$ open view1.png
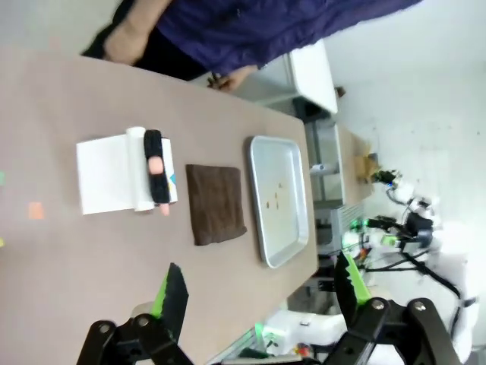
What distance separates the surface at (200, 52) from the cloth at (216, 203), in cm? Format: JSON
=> {"answer_cm": 34.3}
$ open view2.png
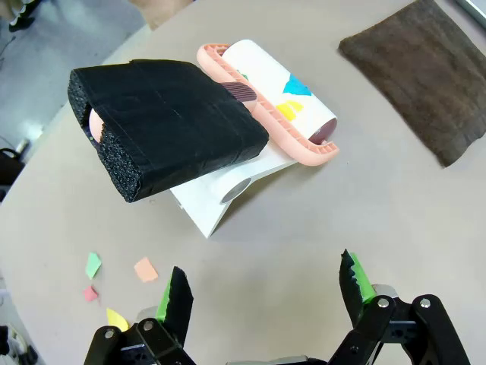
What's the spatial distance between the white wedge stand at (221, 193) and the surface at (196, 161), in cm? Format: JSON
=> {"answer_cm": 5.3}
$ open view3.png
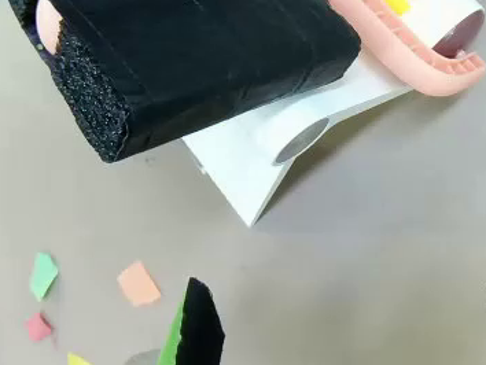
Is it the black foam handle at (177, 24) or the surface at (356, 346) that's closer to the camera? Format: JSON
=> {"answer": "black foam handle at (177, 24)"}
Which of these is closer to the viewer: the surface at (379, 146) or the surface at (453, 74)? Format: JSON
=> {"answer": "surface at (453, 74)"}
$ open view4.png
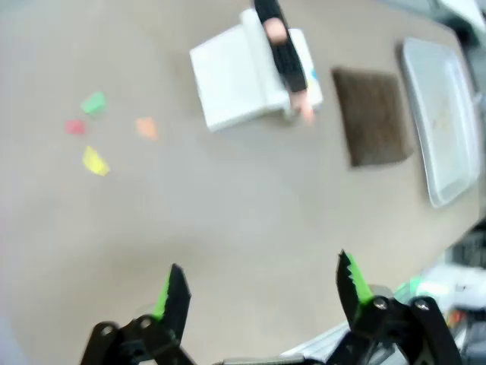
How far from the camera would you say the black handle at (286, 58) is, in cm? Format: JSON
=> {"answer_cm": 20.3}
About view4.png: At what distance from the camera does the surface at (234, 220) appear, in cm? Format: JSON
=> {"answer_cm": 35.3}
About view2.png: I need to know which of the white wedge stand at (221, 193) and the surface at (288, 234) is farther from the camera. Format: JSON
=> {"answer": "surface at (288, 234)"}
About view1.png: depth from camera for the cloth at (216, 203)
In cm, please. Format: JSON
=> {"answer_cm": 57.9}
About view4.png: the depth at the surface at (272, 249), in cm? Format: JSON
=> {"answer_cm": 37.7}
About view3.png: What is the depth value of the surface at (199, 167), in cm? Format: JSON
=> {"answer_cm": 25.6}
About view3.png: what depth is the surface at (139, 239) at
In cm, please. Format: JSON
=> {"answer_cm": 26.6}
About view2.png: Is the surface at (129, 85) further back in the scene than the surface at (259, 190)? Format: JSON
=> {"answer": false}
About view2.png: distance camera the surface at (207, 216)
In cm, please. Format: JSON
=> {"answer_cm": 22.4}
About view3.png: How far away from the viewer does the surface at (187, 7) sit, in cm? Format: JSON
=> {"answer_cm": 12.1}
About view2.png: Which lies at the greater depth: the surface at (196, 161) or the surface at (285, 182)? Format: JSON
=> {"answer": "surface at (285, 182)"}
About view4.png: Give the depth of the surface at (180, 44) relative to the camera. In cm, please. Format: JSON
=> {"answer_cm": 31.4}
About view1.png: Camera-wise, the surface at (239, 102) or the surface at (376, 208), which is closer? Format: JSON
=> {"answer": "surface at (239, 102)"}
